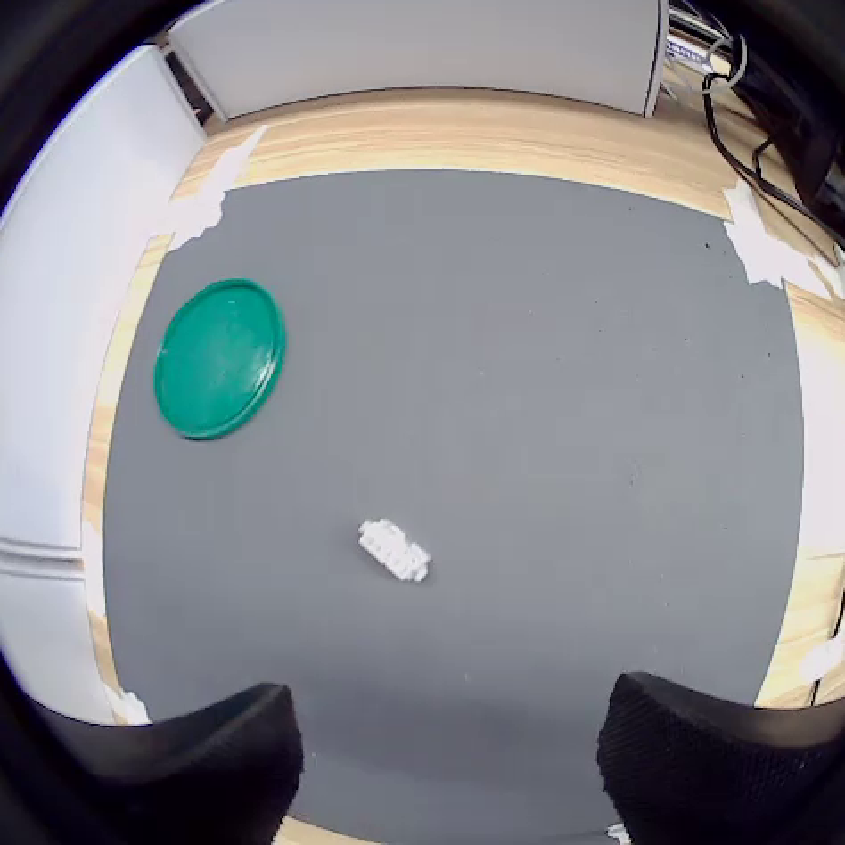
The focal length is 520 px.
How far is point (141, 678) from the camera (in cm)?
20.8
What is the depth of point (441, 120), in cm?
25.7
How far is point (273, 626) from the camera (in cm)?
20.6
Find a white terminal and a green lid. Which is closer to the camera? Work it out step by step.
White terminal: at (403, 558), depth ≈ 18.7 cm
Green lid: at (221, 350), depth ≈ 23.3 cm
Compare the depths: 18.7 < 23.3
Closer to the camera: white terminal
